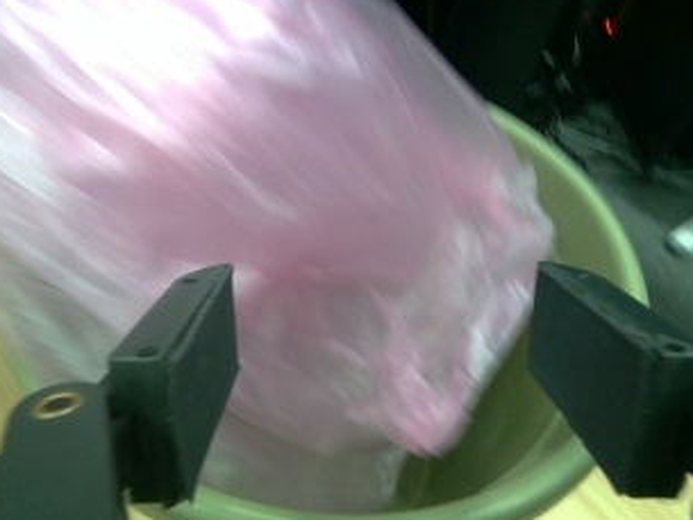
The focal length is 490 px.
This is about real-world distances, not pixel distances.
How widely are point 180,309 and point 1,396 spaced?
0.314 m

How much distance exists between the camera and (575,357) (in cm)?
8.7

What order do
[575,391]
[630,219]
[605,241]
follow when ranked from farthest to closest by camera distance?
[630,219] > [605,241] > [575,391]

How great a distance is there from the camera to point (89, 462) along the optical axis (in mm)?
55

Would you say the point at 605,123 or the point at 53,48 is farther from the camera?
the point at 605,123

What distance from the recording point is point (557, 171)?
21.6 centimetres

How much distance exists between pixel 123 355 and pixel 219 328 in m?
0.023

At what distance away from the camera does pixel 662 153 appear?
149.5 cm

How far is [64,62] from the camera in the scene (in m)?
0.143

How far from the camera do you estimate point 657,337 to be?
0.237 ft

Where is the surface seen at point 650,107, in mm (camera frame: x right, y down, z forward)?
(969, -484, 1571)

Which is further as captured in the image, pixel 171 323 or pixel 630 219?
pixel 630 219

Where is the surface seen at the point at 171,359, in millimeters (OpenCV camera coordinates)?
(-25, 14, 69)

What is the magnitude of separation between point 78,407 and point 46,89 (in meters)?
0.118

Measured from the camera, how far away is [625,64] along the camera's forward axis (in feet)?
5.753

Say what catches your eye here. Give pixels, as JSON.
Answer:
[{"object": "blurred bag", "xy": [237, 203]}, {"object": "bin", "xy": [544, 441]}]

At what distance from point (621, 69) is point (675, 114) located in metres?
0.418

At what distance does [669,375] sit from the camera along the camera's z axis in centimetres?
6.8
